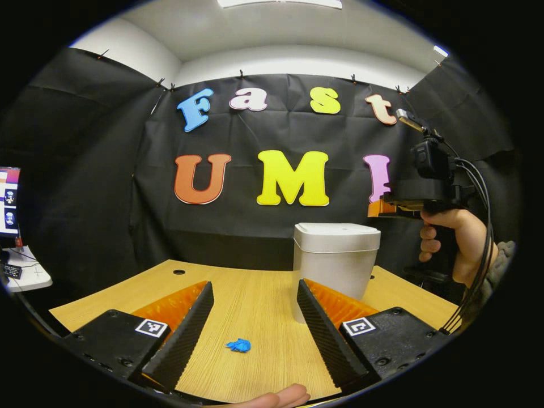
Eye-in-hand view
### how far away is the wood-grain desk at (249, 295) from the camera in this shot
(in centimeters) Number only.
48.2

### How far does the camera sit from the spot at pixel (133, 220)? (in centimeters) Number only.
72.2

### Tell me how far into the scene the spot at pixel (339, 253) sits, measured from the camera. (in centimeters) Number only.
33.6

